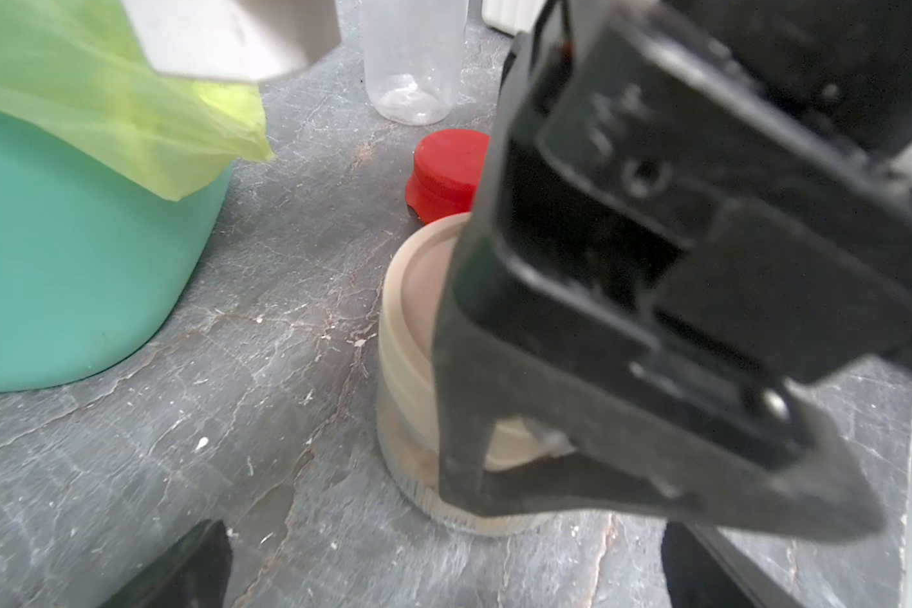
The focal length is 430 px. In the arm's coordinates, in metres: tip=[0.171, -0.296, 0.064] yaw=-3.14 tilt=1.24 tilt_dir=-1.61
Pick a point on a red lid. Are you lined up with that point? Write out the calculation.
Red lid: at (450, 155)
Spot straight below the gripper: (418, 607)
Offset right in the image ≈ 0.007 m
Offset up in the image ≈ 0.208 m
Image right, in the arm's axes = (cos(yaw), sin(yaw)) = (cos(-3.14), sin(-3.14)) = (-1.000, -0.002)
Image up, in the arm's axes = (-sin(yaw), cos(yaw)) = (0.002, -1.000)
Move = offset right × image right + offset up × image up = 0.007 × (-1.000, -0.002) + 0.208 × (0.002, -1.000) = (-0.007, -0.208) m
Target = tip + move = (0.171, -0.296) + (-0.007, -0.208) = (0.164, -0.504) m
Length of the move = √((-0.007)² + (-0.208)²) = 0.208 m
Lined up (within 0.02 m)? 0.208 ≥ 0.02, so no
